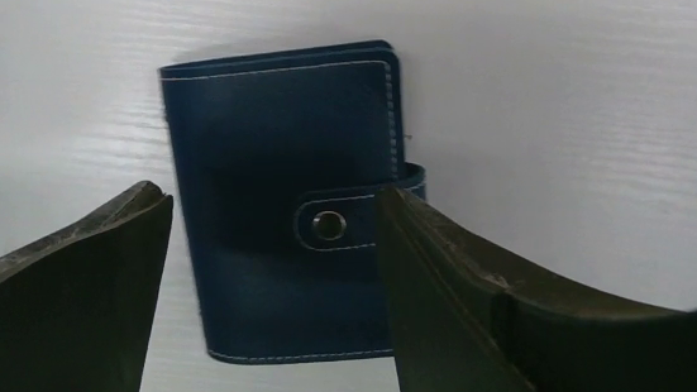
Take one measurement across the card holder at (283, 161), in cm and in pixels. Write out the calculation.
Actual size ≈ 10.7 cm
Edge pixels: (283, 53), (318, 360)
Apparent size = √((318 − 283)² + (360 − 53)²) = 309 px
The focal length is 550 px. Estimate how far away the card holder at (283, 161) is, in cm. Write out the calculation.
Distance from the camera = focal length × actual size ÷ apparent size = 550 × 10.7 ÷ 309 = 19.0 cm
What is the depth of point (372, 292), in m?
0.183
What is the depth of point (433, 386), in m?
0.100
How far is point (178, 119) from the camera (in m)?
0.175
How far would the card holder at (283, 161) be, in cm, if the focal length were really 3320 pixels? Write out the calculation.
Distance from the camera = focal length × actual size ÷ apparent size = 3320 × 10.7 ÷ 309 = 115.0 cm
